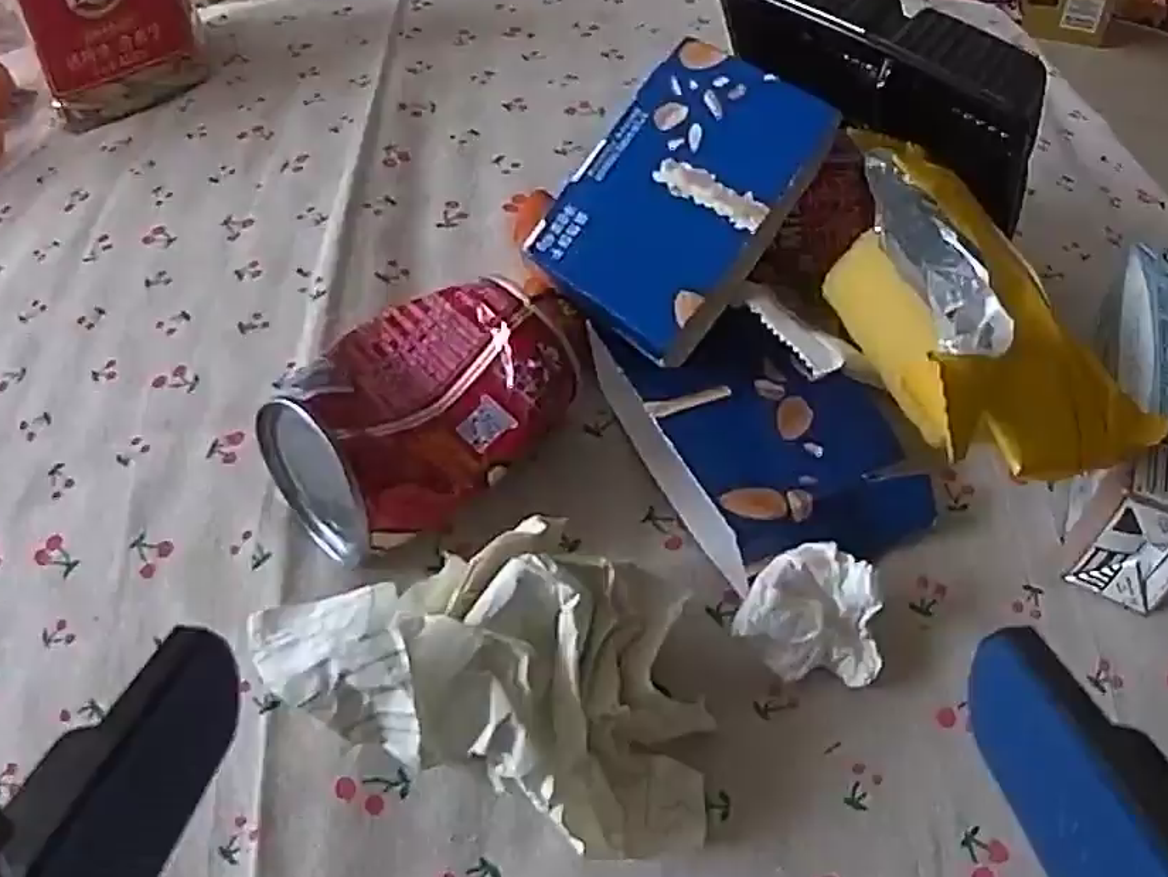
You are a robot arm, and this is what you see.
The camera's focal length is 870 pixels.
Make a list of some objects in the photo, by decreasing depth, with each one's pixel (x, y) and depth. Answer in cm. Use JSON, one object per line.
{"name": "blue cardboard box", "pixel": [654, 233], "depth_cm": 25.4}
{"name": "blue cardboard box", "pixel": [758, 459], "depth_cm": 24.2}
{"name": "red can", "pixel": [375, 442], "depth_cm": 22.1}
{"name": "crumpled paper", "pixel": [813, 605], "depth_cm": 21.3}
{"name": "crumpled paper", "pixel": [528, 665], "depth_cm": 18.1}

